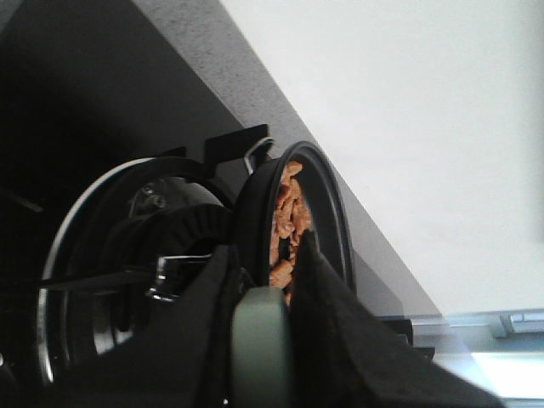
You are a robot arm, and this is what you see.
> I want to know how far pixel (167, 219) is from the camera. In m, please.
0.225 meters
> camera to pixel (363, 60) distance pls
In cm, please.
43.0 centimeters
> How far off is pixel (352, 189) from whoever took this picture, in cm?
65.1 centimeters
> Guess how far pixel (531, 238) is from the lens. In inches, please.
28.7 inches
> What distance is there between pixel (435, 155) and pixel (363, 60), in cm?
19.4 centimeters
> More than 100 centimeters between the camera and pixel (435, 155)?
Nope
